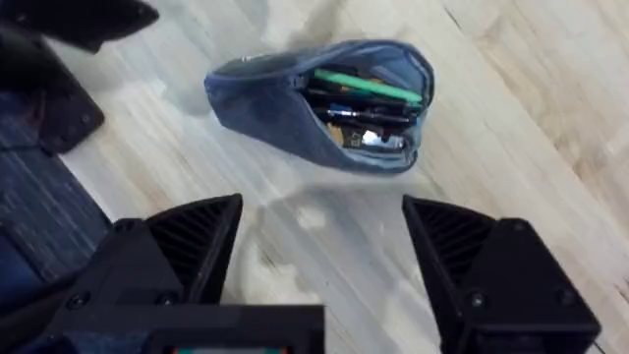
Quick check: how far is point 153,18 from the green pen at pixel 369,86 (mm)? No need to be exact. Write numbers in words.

Two hundred two millimetres.

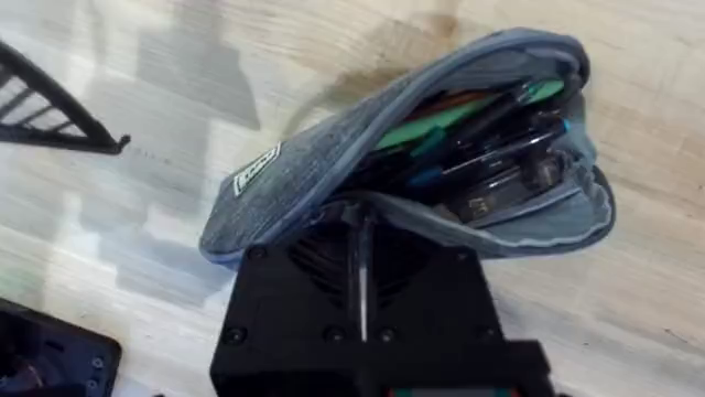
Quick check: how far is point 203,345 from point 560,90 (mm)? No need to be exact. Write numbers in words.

Two hundred ninety-six millimetres.

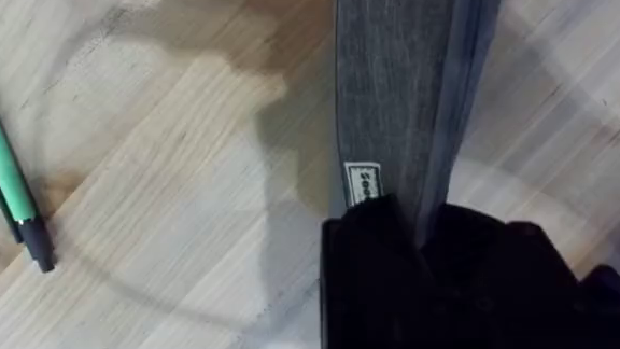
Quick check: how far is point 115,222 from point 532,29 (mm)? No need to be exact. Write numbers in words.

Two hundred eighty-seven millimetres.

